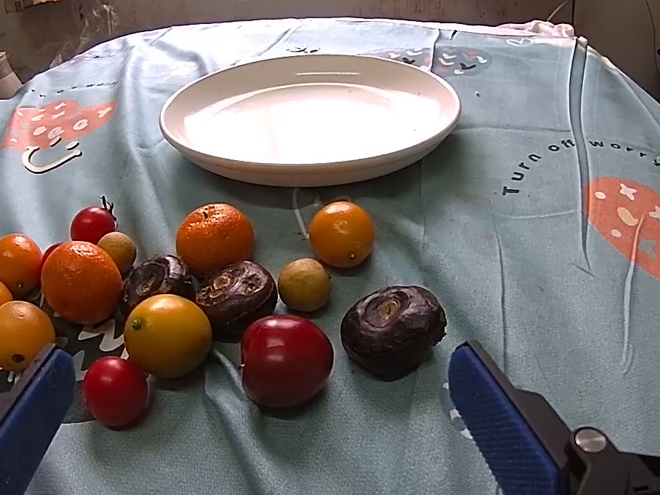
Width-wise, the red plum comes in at 3.7 cm.
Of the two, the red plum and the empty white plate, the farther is the empty white plate.
